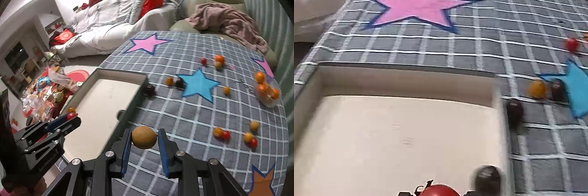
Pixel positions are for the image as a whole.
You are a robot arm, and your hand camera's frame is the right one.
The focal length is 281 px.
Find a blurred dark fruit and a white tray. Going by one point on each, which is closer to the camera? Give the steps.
Blurred dark fruit: at (489, 180), depth ~ 21.7 cm
White tray: at (407, 81), depth ~ 30.6 cm
Comparison: 21.7 < 30.6
Closer to the camera: blurred dark fruit
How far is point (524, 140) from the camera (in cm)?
27.7
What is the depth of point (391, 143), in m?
0.27
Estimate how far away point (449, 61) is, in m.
0.36
